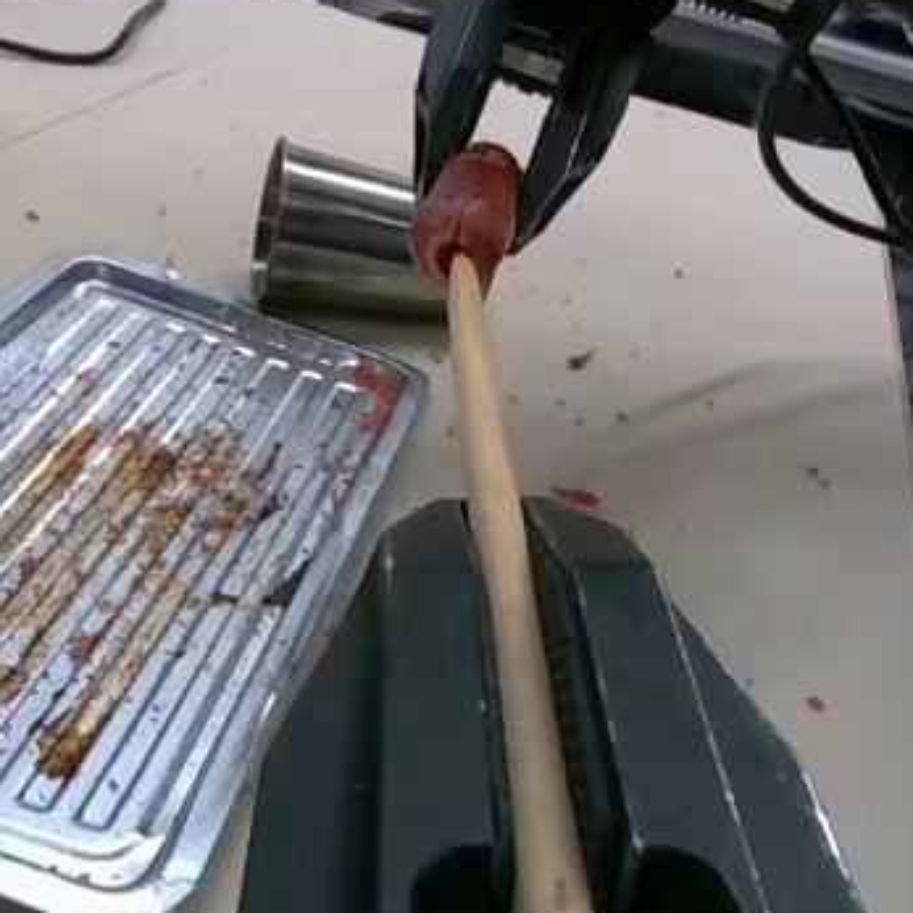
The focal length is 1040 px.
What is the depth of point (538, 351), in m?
0.39
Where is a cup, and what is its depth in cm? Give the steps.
Position in the image: (338, 230)
Endpoints: (345, 309), (355, 165)
Span in the image = sqrt((355 - 345)^2 + (309 - 165)^2) = 144 px
Actual span ≈ 5.2 cm
Depth = focal length * actual span / span in the image = 1040 * 5.2 / 144 = 37.6 cm
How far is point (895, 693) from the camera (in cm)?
27.5
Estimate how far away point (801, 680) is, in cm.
27.3
